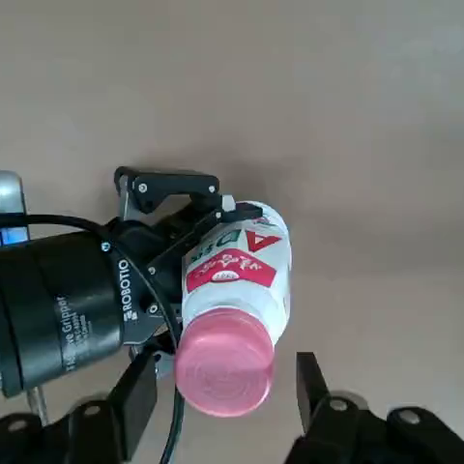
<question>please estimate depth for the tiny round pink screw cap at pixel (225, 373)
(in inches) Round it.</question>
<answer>6 inches.</answer>
